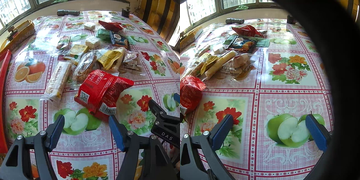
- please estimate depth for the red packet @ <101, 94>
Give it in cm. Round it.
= 12
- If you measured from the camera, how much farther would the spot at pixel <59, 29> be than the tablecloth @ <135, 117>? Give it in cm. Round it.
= 13
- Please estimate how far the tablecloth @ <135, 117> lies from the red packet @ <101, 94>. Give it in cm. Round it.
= 8
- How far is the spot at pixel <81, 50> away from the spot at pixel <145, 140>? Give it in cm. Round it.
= 21
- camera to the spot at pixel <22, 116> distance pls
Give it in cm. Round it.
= 13
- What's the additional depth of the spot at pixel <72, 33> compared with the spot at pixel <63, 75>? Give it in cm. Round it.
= 10
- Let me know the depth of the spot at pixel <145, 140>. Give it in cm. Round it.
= 6
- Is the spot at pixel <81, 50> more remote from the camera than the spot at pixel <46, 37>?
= No.
